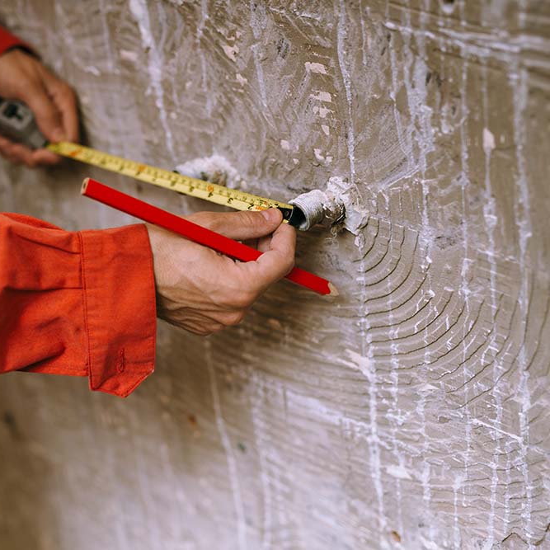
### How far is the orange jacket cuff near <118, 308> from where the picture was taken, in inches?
29.0 in

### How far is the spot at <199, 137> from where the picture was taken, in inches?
34.1 in

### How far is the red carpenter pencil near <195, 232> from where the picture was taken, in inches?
29.0 in

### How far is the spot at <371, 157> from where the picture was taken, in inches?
29.1 in

